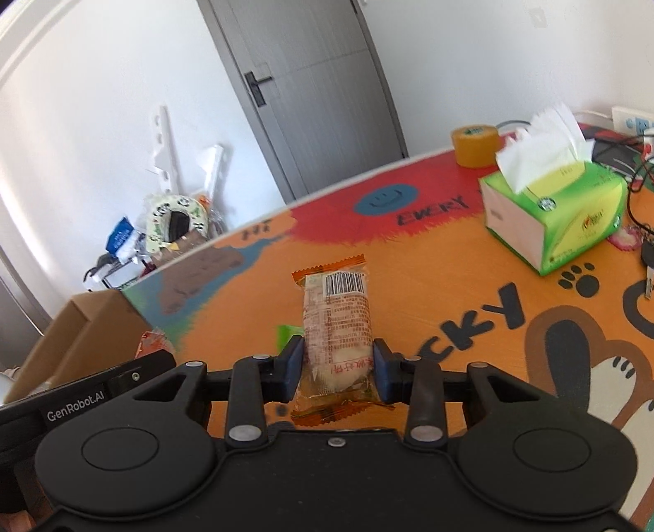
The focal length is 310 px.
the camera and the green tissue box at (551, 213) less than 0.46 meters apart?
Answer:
Yes
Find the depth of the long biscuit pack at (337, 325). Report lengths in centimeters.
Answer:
14.1 centimeters
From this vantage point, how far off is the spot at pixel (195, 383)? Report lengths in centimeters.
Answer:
7.7 centimeters
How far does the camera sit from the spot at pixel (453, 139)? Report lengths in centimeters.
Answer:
43.3 centimeters
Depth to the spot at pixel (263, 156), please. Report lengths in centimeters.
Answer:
179.3 centimeters
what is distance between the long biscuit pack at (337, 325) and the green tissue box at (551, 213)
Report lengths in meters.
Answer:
0.185 meters
